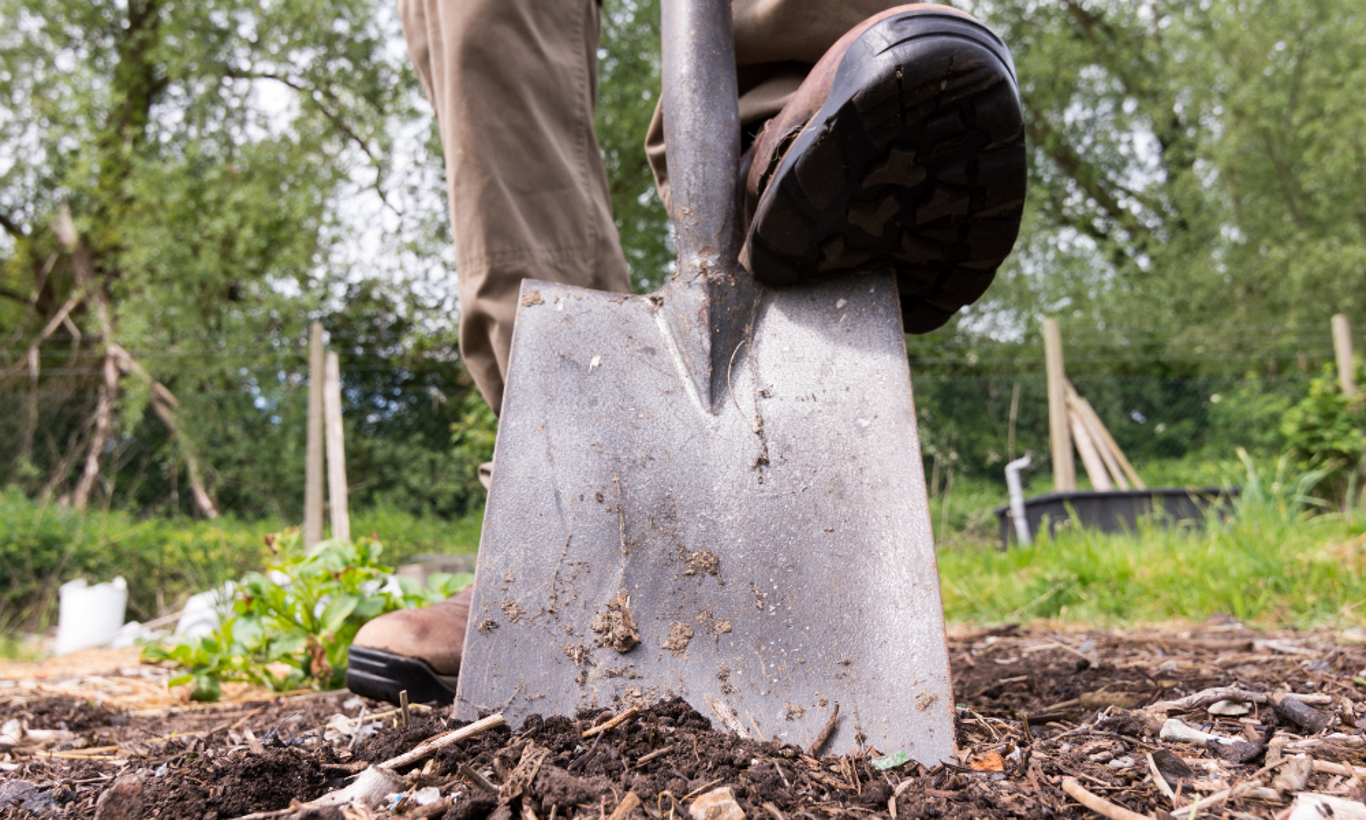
**Question:** Estimate how far the wooden fence post seen at (314, 442) lies from the black plastic tub seen at (1116, 509) in the physical scene.
**Answer:** Looks like 11.3 feet.

**Question:** how long the black plastic tub seen at (1116, 509) in real life
**Answer:** 3.3 feet end to end.

**Question:** Please estimate the real-world length of the white pipe seen at (1018, 498), taking its longest visible dimension.
**Answer:** About 1.1 feet, I think.

